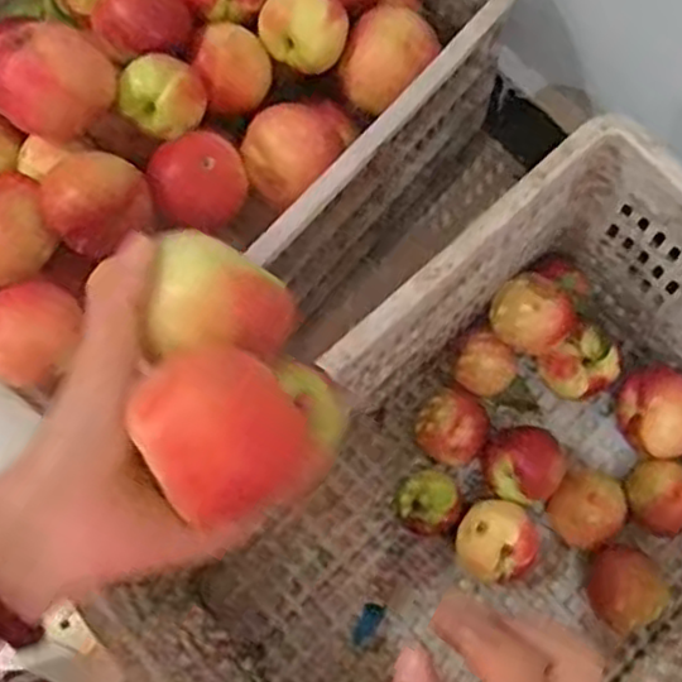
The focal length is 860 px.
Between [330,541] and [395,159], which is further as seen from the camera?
[330,541]

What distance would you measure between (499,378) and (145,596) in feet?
1.127

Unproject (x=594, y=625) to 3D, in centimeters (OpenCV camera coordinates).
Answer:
(21.7, 24.3, 72.6)

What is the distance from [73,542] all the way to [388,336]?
0.941 feet

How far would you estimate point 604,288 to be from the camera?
76.3 centimetres

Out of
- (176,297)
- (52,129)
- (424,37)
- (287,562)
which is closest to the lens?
(176,297)

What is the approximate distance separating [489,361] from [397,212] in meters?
0.159

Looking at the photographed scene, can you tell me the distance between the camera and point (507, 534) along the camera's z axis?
27.79 inches

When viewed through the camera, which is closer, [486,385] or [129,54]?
[129,54]

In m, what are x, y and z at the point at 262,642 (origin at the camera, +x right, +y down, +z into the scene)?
(-0.065, 0.253, 0.738)

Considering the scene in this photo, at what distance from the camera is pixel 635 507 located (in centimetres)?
72.1

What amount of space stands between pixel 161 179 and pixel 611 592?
47.7 cm

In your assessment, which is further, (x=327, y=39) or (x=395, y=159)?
(x=395, y=159)

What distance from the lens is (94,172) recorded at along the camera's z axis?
1.770 feet

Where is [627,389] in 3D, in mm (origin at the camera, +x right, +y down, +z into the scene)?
(254, 43, 745)

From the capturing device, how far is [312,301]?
745mm

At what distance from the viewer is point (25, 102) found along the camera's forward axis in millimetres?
542

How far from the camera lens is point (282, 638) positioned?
0.741 metres

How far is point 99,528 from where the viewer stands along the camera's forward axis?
319mm

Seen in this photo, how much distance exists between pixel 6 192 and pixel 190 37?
169 mm

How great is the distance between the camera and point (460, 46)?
610 millimetres

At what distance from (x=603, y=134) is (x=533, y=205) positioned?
0.068 meters

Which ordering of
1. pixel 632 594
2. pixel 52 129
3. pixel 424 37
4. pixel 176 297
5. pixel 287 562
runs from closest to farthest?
pixel 176 297 < pixel 52 129 < pixel 424 37 < pixel 632 594 < pixel 287 562
